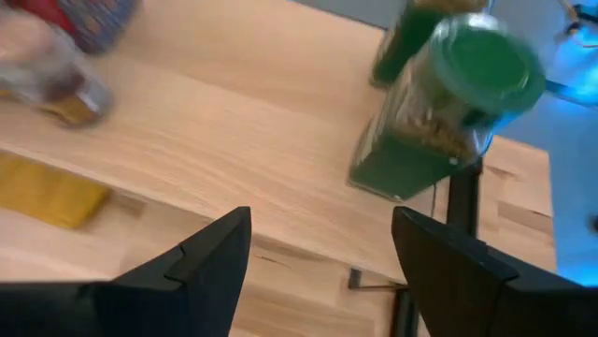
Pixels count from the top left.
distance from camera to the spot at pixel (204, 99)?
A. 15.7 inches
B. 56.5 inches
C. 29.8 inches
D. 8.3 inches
D.
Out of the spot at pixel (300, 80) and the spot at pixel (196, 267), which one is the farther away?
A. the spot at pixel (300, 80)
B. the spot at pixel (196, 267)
A.
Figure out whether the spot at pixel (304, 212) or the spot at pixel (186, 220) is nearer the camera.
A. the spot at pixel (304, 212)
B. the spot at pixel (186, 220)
A.
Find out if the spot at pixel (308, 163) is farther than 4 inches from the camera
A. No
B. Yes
B.
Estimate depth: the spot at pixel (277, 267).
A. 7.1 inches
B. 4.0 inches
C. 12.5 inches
C.
